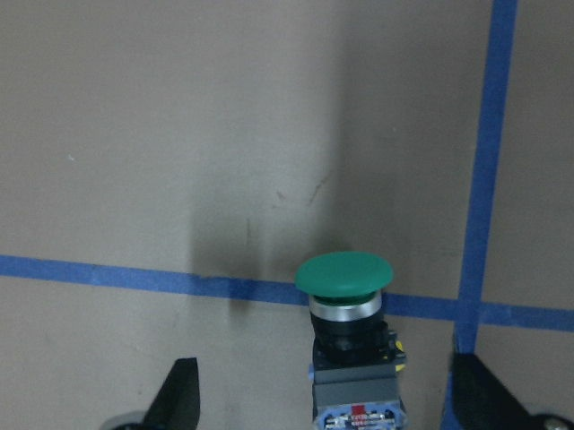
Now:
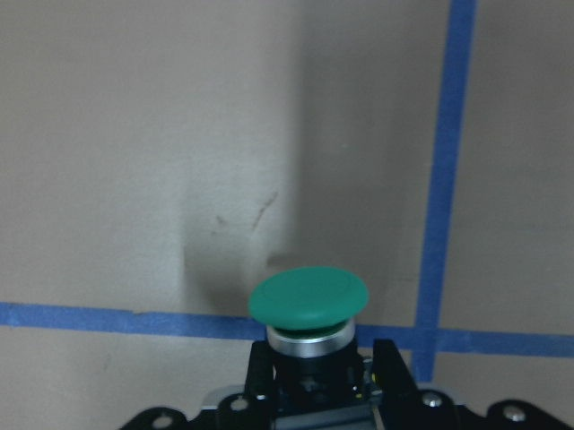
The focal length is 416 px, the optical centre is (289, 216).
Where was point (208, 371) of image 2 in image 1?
[265, 332]
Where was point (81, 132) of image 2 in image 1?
[161, 114]
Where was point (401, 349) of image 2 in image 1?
[444, 320]
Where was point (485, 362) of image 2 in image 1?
[525, 335]
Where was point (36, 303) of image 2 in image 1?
[116, 265]
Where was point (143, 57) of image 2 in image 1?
[216, 49]
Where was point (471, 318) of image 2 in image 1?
[512, 293]
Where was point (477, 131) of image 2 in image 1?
[522, 116]
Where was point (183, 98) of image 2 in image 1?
[251, 84]
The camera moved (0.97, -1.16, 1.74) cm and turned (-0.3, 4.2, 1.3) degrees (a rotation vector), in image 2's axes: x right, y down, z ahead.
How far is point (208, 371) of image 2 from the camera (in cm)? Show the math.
Same point in image 1: (265, 332)
Lens distortion: small
Without the rotation = (265, 332) rotated by (0.3, -4.2, -1.3) degrees = (237, 331)
Parallax in y = 331 − 371 = -40 px
Pixels from centre = 331 − 216 = 115 px
Depth = (focal length × move down − pixels from centre × move ahead) / parallax = (416 × (-1.16) − 115 × 1.74) / (-40) = (-482.56 − 200.1) / (-40) = -682.66 / (-40) = 17.1 cm
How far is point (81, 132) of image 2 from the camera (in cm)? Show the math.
Same point in image 1: (161, 114)
Lens distortion: small
Without the rotation = (161, 114) rotated by (0.3, -4.2, -1.3) degrees = (124, 112)
Parallax in x = 124 − 81 = 43 px
Pixels from centre = 124 − 289 = -165 px
Depth = (focal length × move right − pixels from centre × move ahead) / parallax = (416 × 0.97 − (-165) × 1.74) / 43 = (403.52 − (-287.1)) / 43 = 690.62 / 43 = 16.1 cm
